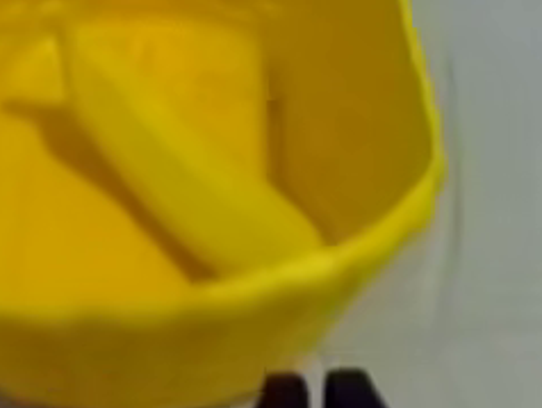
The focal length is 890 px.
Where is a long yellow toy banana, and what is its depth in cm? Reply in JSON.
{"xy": [235, 224], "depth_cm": 33.6}
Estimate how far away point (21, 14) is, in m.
0.393
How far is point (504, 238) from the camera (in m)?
0.390
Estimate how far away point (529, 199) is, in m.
0.403
